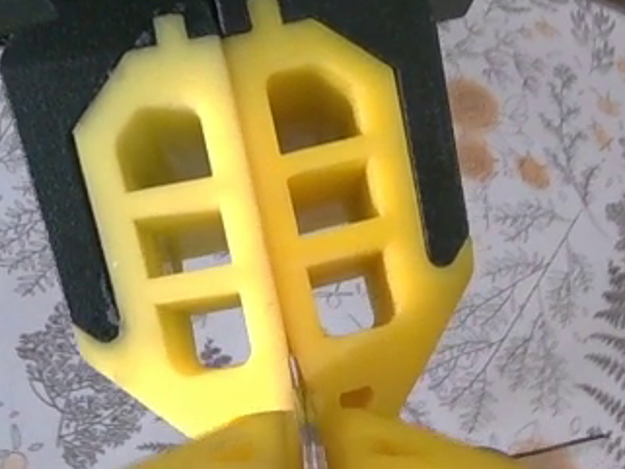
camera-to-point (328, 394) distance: 3.9in
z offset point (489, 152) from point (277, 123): 13.2in
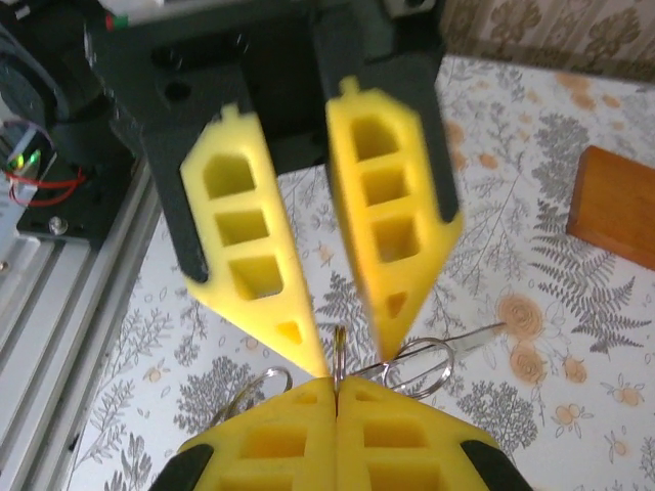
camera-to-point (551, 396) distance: 12.0in
